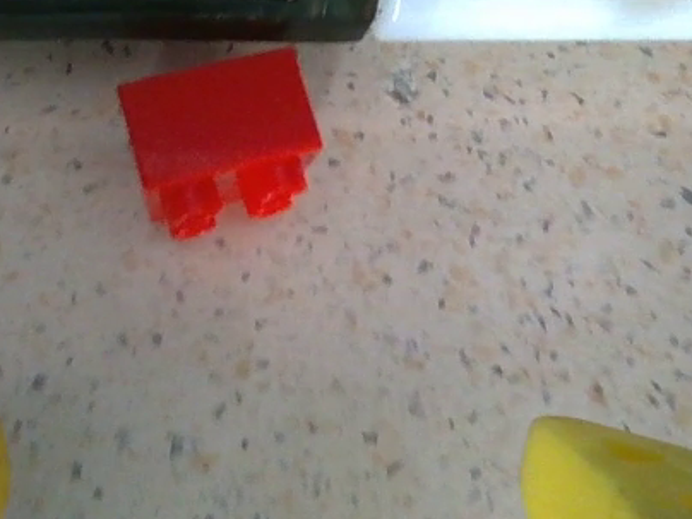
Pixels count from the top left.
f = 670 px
How far to go forward till I'm level with the small red plastic brick?
Answer: The remaining forward travel before the fingers are even with the small red plastic brick is 3.8 cm.
What's the lateral misalignment of the small red plastic brick relative to the jaws?
Answer: The horizontal offset in the image from the tool tip to the small red plastic brick is 0.7 cm to the left.
